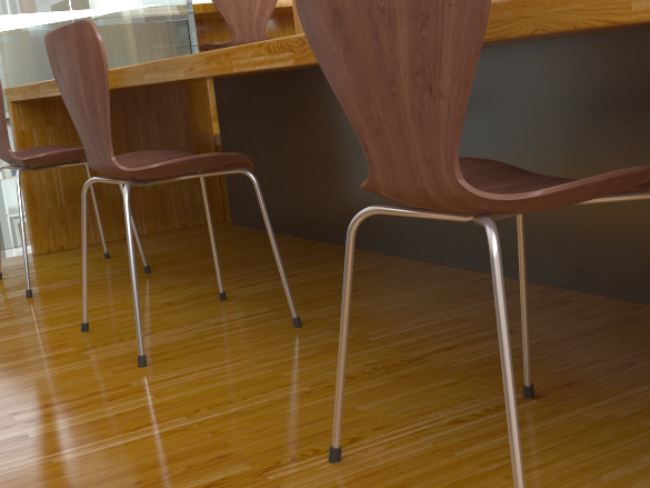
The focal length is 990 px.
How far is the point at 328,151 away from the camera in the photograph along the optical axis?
120 inches

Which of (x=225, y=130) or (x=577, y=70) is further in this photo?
(x=225, y=130)

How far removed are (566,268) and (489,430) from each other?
86 cm

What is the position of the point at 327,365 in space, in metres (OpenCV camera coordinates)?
(0.00, 0.23, 1.86)

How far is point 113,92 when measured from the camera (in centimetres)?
368

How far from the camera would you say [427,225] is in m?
2.67

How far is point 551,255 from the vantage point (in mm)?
2253

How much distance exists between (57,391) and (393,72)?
42.5 inches

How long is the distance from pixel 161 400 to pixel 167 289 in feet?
3.25

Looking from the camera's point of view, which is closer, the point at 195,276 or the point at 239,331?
the point at 239,331

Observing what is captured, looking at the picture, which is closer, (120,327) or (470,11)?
(470,11)

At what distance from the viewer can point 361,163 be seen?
2902 millimetres

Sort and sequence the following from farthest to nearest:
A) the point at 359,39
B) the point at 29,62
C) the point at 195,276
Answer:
the point at 29,62 → the point at 195,276 → the point at 359,39

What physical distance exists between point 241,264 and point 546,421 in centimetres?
164

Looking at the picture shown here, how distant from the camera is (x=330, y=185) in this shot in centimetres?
309

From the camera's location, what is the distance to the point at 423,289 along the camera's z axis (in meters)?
2.39

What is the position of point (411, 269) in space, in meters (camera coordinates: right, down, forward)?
(0.23, 0.07, 2.63)

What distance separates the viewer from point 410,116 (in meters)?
1.12

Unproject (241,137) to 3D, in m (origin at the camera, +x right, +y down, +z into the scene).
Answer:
(-0.30, -0.39, 3.59)

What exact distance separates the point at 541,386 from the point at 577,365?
12 cm

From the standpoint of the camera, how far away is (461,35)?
101 cm

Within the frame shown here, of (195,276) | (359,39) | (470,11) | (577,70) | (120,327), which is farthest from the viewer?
(195,276)

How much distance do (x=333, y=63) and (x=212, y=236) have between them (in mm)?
1270
